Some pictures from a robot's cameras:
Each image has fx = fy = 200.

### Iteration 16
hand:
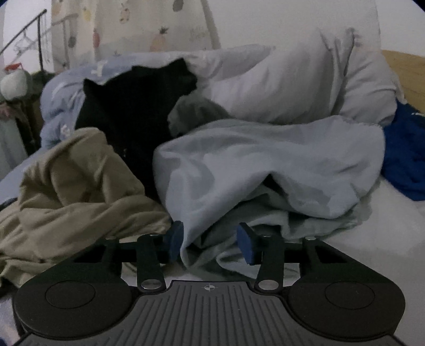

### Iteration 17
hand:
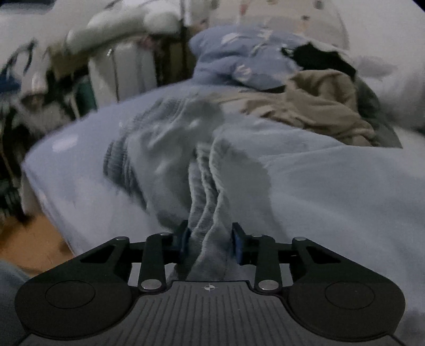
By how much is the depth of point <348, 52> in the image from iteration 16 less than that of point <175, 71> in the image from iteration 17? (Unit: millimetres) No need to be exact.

851

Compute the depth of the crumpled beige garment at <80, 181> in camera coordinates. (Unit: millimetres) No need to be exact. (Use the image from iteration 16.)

224


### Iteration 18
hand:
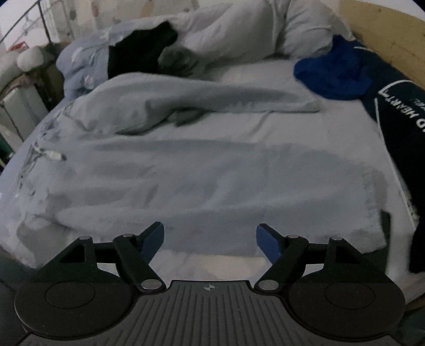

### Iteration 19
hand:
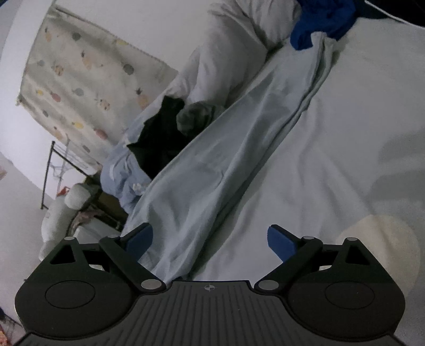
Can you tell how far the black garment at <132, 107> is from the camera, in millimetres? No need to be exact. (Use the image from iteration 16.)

364


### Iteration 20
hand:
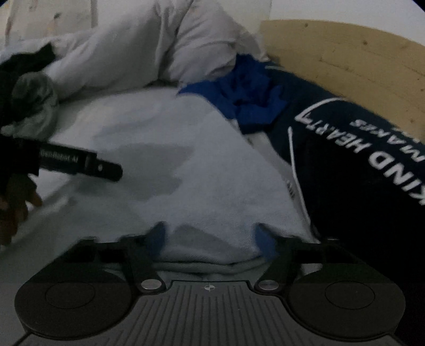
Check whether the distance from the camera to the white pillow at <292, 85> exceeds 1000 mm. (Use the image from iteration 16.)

No

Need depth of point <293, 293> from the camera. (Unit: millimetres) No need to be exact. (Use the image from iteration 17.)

51

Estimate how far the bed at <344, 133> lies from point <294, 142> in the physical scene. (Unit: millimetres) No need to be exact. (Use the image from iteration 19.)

91

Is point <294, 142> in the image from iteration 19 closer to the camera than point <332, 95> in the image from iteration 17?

Yes

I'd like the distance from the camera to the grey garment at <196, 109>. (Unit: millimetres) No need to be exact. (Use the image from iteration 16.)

400

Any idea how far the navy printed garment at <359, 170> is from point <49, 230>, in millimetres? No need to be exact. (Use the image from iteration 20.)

385

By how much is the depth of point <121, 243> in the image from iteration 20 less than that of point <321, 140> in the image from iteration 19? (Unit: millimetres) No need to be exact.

163

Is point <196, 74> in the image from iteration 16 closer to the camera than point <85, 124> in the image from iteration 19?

Yes

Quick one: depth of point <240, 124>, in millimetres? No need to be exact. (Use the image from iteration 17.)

311

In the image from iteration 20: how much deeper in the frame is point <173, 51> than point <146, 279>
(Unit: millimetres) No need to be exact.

514

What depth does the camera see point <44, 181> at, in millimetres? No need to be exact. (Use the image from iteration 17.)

305

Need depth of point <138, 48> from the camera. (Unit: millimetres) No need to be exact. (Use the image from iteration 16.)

902

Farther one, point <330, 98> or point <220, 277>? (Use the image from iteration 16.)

point <330, 98>

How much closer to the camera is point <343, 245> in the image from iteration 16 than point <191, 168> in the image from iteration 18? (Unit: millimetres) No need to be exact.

161

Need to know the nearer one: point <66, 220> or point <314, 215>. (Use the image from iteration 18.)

point <314, 215>

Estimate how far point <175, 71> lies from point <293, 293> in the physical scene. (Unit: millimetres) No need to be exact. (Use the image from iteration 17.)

1485

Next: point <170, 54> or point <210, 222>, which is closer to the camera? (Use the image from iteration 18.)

point <210, 222>

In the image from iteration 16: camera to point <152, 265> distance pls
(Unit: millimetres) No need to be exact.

69

